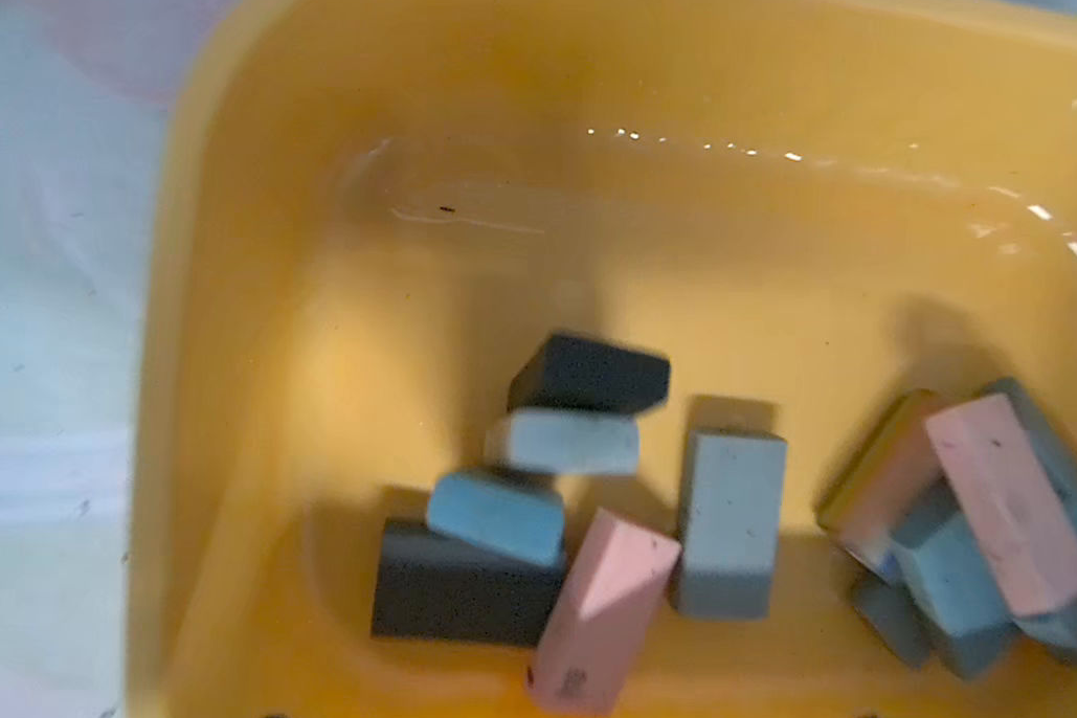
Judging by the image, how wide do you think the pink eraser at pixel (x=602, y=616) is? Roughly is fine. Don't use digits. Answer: twenty-three millimetres
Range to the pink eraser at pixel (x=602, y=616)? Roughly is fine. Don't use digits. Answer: one hundred sixty-four millimetres
